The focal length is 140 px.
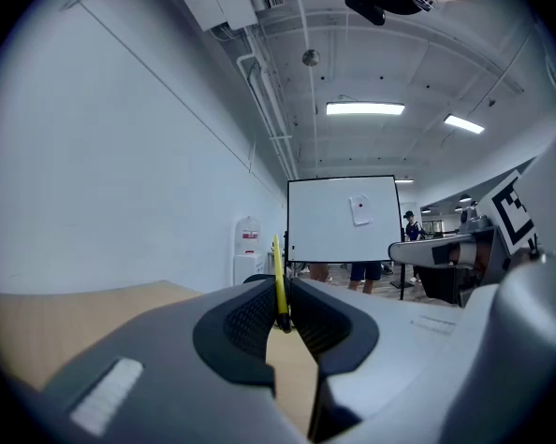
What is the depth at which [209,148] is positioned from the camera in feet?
3.874

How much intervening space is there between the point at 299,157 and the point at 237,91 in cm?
265.9

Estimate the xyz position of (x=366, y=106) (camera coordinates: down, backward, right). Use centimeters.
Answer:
(-149.1, -131.1, 115.1)

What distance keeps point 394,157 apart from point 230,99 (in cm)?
477.2

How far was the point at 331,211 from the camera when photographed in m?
1.329

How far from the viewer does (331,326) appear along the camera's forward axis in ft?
0.201

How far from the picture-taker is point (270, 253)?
2879 mm

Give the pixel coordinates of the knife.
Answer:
(279,278)

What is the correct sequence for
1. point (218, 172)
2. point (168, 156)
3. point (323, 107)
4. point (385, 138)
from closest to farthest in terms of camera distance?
point (168, 156)
point (218, 172)
point (323, 107)
point (385, 138)

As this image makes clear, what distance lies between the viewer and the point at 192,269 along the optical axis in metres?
1.030

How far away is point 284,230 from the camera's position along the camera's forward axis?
4.194 m

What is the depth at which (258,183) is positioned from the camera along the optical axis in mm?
2392

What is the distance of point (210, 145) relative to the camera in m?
1.186

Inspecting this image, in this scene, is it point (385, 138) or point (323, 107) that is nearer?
point (323, 107)

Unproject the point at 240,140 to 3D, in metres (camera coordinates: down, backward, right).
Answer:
(-1.115, -1.732, -0.525)

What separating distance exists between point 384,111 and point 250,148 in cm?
204.1

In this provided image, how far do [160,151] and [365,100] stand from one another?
317.2 centimetres

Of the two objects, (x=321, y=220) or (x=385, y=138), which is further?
(x=385, y=138)
